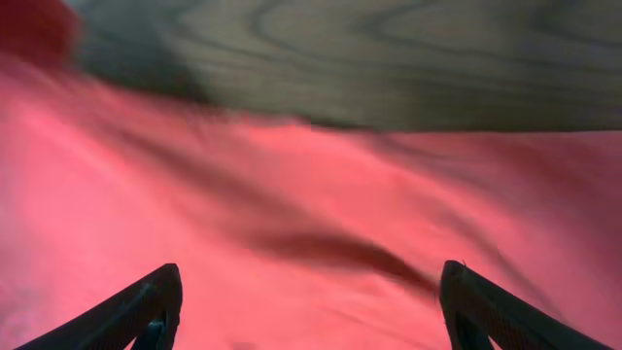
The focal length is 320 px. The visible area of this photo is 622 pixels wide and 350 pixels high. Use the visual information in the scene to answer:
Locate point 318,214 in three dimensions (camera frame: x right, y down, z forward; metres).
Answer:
(0.008, 0.033, 0.255)

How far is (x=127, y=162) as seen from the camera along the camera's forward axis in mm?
300

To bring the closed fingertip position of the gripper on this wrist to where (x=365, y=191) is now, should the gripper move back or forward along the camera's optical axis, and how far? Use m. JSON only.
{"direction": "forward", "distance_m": 0.155}

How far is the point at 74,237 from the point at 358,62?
1.022 feet

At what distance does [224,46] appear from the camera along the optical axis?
29.7 cm

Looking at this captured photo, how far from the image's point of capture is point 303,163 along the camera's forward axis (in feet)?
0.865

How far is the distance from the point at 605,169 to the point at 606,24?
10.8 centimetres

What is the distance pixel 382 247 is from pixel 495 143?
115 mm

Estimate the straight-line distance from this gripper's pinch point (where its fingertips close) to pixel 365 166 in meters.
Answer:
0.169

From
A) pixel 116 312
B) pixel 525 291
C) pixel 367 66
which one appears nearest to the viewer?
pixel 116 312

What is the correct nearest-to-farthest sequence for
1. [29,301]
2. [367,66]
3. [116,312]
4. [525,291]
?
[116,312]
[525,291]
[367,66]
[29,301]

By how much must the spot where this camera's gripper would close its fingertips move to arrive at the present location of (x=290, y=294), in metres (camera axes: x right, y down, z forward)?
(-0.014, 0.061, 0.156)

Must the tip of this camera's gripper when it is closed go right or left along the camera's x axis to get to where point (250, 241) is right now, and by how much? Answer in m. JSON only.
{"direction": "left", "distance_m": 0.048}

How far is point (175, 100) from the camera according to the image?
11.79 inches

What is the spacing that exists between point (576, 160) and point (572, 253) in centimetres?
6.5

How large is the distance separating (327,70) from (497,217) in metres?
0.176

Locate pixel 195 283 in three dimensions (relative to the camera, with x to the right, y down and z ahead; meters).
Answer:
(-0.096, 0.094, 0.268)

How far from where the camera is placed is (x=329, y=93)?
26.8 centimetres

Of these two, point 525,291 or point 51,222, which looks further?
point 51,222

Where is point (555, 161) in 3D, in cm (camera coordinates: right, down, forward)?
(17.8, -0.9, 22.5)

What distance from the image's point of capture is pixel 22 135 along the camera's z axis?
0.334 m

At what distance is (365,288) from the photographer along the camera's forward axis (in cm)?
23.9

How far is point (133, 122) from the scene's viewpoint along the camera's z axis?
1.003ft

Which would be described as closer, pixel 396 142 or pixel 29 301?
pixel 396 142

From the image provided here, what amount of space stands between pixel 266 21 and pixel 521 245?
27.8cm

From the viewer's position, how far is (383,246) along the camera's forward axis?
0.241 metres

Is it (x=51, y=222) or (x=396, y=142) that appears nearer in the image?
(x=396, y=142)
